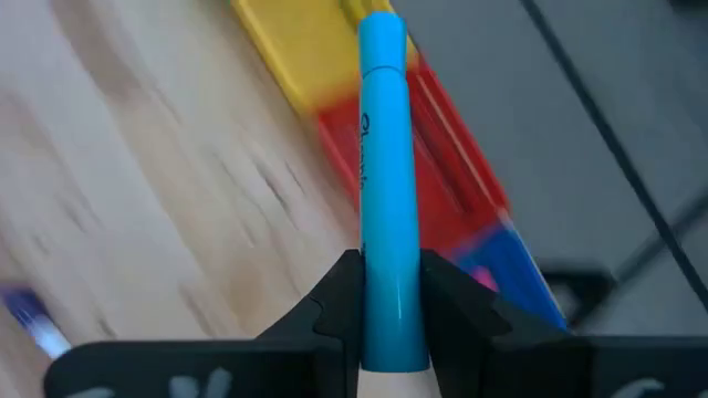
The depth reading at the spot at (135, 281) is 263 millimetres.
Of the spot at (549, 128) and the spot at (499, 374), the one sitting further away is the spot at (549, 128).
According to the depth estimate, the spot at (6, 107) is 259 millimetres from the camera.
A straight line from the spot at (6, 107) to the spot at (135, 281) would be 157 millimetres long.
